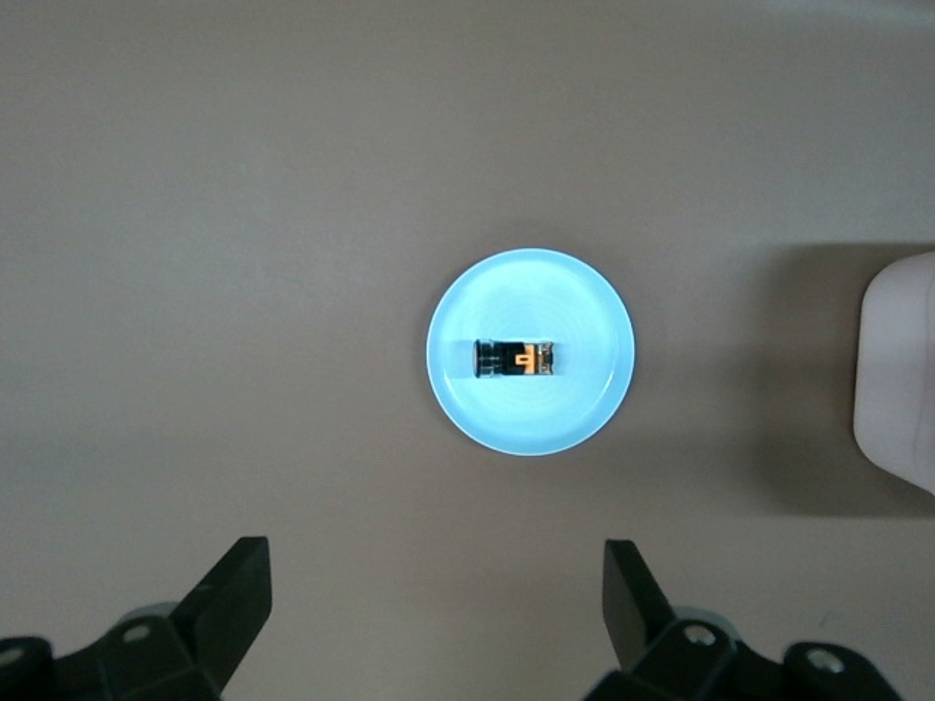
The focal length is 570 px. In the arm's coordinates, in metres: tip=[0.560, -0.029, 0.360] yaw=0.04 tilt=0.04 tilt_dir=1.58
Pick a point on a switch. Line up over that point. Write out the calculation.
Switch: at (510, 359)
Spot straight below the gripper: (461, 405)
Offset right in the image ≈ 0.043 m
Offset up in the image ≈ 0.043 m
Image right, in the arm's axes = (cos(yaw), sin(yaw)) = (cos(0.04), sin(0.04)) = (0.999, 0.040)
Image up, in the arm's axes = (-sin(yaw), cos(yaw)) = (-0.040, 0.999)
Move = offset right × image right + offset up × image up = 0.043 × (0.999, 0.040) + 0.043 × (-0.040, 0.999) = (0.041, 0.045) m
Goal = tip + move = (0.560, -0.029) + (0.041, 0.045) = (0.601, 0.016) m
Distance to move = √(0.041² + 0.045²) = 0.061 m
Lined up already (within 0.02 m)? 0.061 ≥ 0.02, so no
